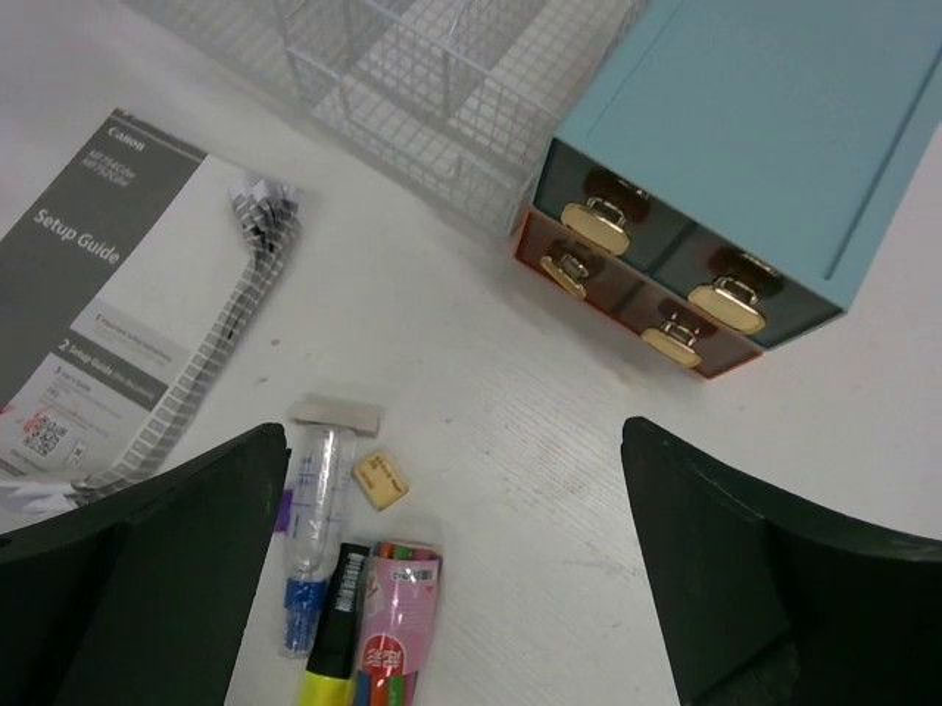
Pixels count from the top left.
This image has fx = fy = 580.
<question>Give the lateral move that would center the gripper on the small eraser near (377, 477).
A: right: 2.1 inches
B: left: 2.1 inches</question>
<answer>B</answer>
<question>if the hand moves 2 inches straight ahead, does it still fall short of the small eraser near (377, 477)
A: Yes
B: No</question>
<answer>A</answer>
